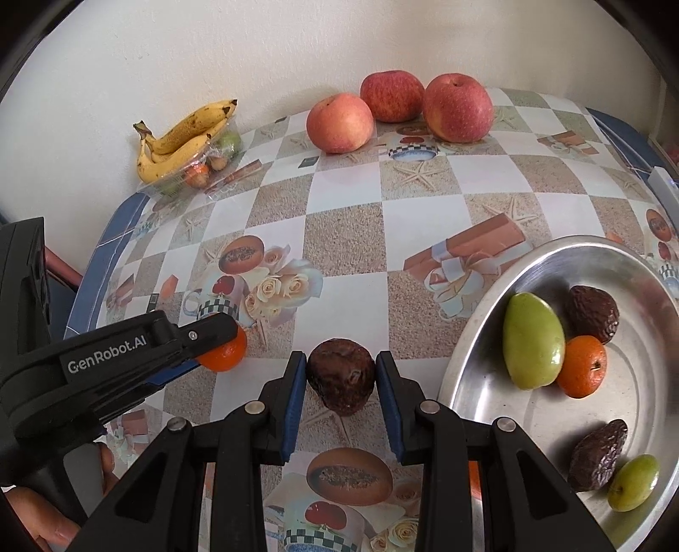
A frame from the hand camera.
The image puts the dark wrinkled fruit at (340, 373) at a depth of 4.2 inches.
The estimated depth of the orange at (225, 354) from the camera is 5.9 inches.
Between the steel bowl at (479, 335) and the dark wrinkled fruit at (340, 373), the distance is 2.7 inches.
